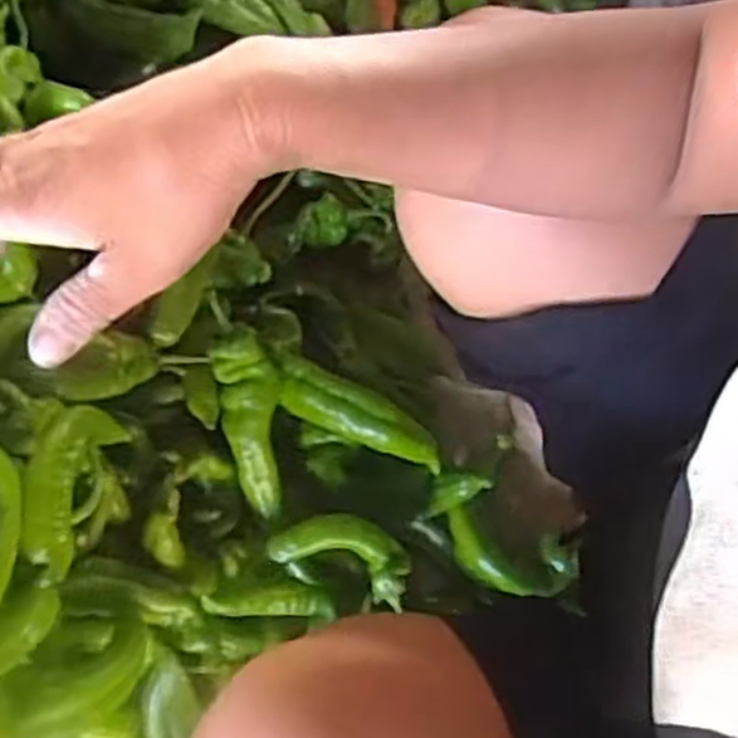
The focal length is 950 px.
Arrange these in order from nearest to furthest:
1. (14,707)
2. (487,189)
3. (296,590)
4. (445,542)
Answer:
(487,189) → (14,707) → (296,590) → (445,542)

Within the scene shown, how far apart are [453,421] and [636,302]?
1.377ft

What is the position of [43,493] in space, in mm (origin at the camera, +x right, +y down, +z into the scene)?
(-194, 74, 563)

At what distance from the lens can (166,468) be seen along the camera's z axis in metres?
0.73

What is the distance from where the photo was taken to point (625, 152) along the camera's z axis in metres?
0.39

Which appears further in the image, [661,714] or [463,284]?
[463,284]

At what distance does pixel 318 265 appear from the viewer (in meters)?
0.85

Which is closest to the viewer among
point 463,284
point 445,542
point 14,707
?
point 463,284

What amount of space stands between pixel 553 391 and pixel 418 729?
7.94 inches

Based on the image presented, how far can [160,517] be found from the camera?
682mm

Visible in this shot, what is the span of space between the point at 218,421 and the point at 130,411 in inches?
2.89

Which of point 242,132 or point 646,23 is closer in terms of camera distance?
point 242,132

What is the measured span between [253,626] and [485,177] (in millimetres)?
466

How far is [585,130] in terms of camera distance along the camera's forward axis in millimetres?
375

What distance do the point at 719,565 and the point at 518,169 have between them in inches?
6.67

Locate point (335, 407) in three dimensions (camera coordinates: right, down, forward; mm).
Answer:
(-27, 31, 748)

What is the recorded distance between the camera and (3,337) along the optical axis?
60.8 cm

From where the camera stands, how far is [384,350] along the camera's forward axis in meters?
0.81

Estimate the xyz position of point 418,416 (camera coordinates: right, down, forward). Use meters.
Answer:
(0.040, 0.039, 0.775)

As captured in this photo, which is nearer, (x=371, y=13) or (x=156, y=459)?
(x=156, y=459)

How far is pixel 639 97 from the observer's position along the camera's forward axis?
0.38m

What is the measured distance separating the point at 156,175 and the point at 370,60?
0.09m

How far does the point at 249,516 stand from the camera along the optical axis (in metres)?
0.76
